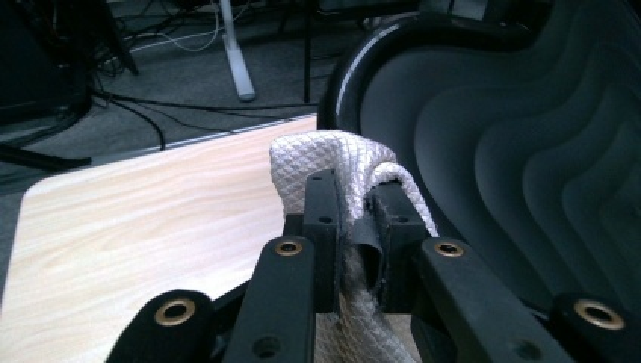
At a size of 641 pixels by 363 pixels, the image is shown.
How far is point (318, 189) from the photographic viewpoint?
94mm

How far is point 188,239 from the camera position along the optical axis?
32.8 centimetres

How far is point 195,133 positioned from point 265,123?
0.27 metres

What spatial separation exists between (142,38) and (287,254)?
1.94 m

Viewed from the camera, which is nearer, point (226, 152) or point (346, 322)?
point (346, 322)

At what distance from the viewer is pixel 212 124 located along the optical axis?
1294mm

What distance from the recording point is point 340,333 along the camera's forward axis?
9.0 centimetres

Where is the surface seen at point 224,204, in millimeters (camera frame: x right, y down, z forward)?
(-102, 26, 355)

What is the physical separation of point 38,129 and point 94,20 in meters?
0.51

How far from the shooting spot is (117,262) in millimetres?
310

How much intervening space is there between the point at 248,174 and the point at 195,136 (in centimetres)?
97.0

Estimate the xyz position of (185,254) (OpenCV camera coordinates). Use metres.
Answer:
(-0.130, 0.072, 0.318)

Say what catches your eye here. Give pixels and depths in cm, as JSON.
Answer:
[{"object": "white quilted cloth", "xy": [325, 161], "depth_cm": 11.3}]

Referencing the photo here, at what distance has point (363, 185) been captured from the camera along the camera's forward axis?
0.316 ft

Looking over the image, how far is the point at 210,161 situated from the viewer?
0.39 meters

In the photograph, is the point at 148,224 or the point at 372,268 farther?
the point at 148,224

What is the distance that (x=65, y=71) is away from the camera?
1.26 metres

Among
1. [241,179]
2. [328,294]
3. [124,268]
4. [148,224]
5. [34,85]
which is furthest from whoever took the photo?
[34,85]
